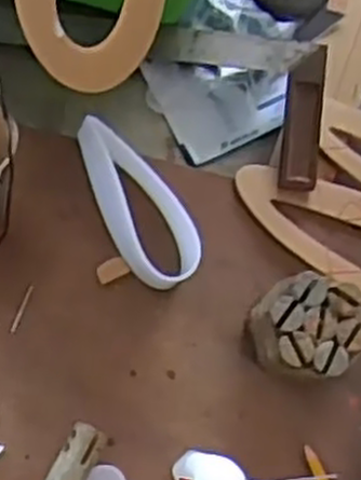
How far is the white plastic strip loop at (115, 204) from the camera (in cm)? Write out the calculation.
Endpoints: (84, 118), (181, 283)
Actual size ≈ 13.8 cm
Size in pixels = √((181 − 84)² + (283 − 118)²) = 191 px
Focal length ≈ 840 px
Distance from the camera = focal length × actual size / size in pixels = 840 × 13.8 / 191 = 60.7 cm
